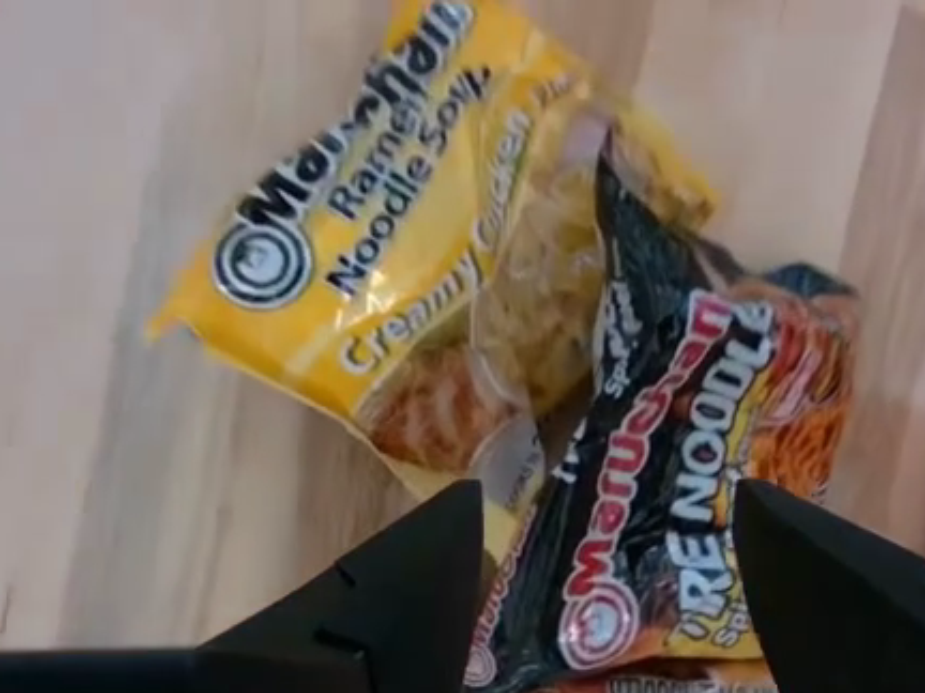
Input: Were the wrist camera rolled upside down about its lens axis, would the dark Maruchan packet at (720,403) show up to the right or left of the yellow Creamy Chicken packet at (392,285)?
A) left
B) right
Output: A
Input: Would a small leftward shift of the gripper, as seen by the wrist camera, take it away from or toward the yellow Creamy Chicken packet at (392,285)?
A) away from
B) toward
Output: B
